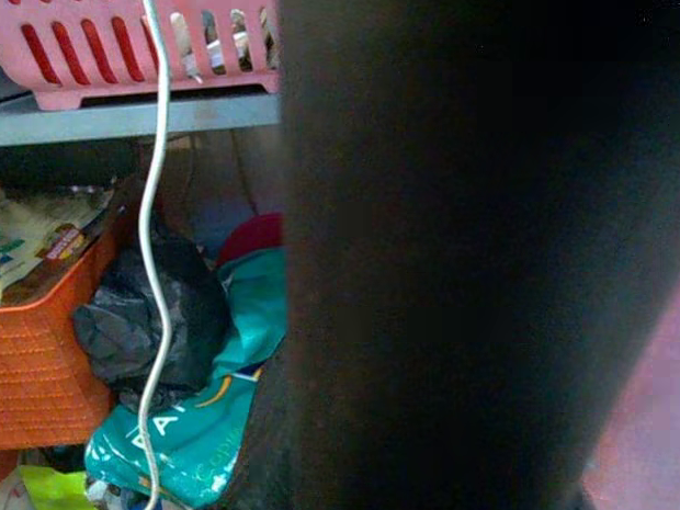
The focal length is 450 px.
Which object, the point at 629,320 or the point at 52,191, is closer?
the point at 629,320

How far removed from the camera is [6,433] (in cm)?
48.4

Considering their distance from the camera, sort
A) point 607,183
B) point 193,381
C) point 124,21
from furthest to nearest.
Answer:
1. point 193,381
2. point 124,21
3. point 607,183

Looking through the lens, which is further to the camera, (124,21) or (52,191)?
(52,191)

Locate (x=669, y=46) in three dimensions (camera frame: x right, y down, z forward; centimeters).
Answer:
(4.3, -2.7, 5.9)

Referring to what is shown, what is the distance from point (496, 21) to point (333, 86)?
0.078 feet

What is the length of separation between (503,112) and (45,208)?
615 mm

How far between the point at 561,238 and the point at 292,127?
43 mm

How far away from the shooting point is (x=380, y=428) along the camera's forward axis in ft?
0.234

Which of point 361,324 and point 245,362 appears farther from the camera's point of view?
point 245,362

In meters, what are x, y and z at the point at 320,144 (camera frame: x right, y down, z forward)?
(-0.003, -0.016, 0.066)

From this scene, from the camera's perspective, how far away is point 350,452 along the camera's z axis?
0.240 feet

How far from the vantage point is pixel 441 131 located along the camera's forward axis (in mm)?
65

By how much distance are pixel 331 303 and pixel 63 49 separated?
33.5 cm

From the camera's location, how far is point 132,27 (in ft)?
0.977

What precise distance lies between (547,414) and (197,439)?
491mm

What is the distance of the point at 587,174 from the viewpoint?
0.064 metres

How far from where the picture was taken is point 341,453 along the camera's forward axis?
0.240 ft

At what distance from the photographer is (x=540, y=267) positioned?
0.219 ft

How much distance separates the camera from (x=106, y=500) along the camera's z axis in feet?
1.980

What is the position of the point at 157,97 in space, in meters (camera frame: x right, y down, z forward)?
(-0.139, -0.120, 0.339)

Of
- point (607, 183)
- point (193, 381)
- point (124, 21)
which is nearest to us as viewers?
point (607, 183)

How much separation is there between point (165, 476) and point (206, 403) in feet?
0.274
